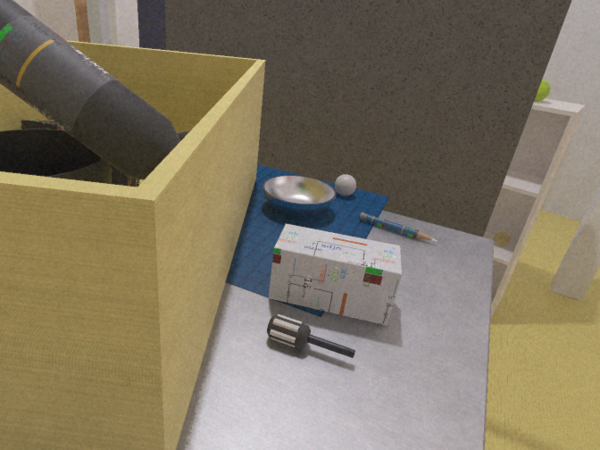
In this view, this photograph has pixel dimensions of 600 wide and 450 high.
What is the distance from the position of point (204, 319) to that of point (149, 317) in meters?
0.158

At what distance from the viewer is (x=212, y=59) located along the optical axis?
0.711 metres

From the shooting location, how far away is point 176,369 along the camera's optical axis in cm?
28.1

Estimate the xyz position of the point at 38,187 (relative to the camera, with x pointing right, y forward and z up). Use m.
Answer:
(-0.123, 0.188, 0.018)

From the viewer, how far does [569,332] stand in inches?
65.70

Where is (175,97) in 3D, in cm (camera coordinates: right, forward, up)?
(-22.5, 74.1, 23.0)

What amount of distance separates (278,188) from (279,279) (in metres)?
0.296

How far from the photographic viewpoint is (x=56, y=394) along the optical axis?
0.253 metres

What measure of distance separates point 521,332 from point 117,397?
1.685 metres

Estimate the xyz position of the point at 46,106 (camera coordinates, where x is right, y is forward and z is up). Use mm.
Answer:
(-287, 453, 135)

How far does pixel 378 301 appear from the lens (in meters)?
0.466

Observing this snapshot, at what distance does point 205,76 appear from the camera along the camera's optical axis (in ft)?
2.375

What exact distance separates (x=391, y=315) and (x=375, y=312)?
3.4cm

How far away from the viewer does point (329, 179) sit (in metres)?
1.098

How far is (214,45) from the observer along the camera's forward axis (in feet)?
3.536

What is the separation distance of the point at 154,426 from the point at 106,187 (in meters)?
0.163

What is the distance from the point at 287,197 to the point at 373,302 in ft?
1.069

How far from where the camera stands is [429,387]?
40.7 cm
